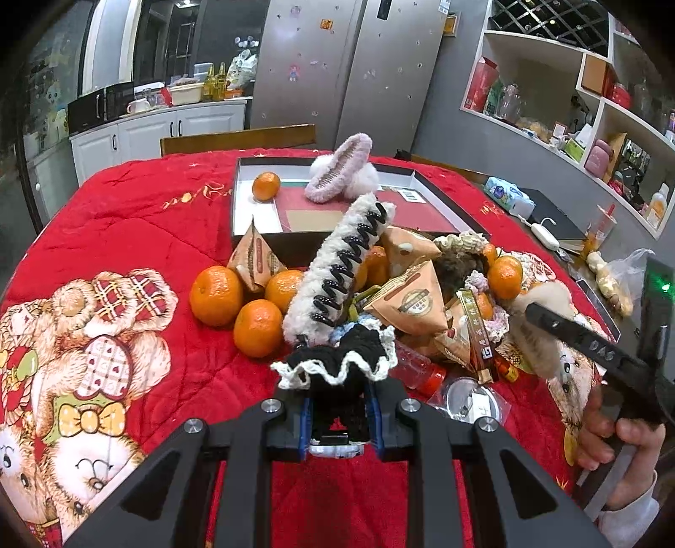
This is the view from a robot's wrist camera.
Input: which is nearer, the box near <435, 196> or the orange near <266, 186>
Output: Of the box near <435, 196> and the orange near <266, 186>, the camera is closer to the orange.
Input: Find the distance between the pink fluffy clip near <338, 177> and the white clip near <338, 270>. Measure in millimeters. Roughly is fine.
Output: The actual distance between the pink fluffy clip near <338, 177> and the white clip near <338, 270> is close to 202 mm.
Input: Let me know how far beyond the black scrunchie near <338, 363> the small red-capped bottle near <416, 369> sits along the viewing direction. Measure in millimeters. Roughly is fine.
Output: The front-to-back separation from the black scrunchie near <338, 363> back to the small red-capped bottle near <416, 369> is 72 mm.
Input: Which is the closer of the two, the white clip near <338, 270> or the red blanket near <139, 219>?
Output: Of the red blanket near <139, 219> and the white clip near <338, 270>, the one nearer the lens is the white clip.
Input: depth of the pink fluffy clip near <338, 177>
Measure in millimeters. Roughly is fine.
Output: The camera sees the pink fluffy clip near <338, 177> at a depth of 315 mm.
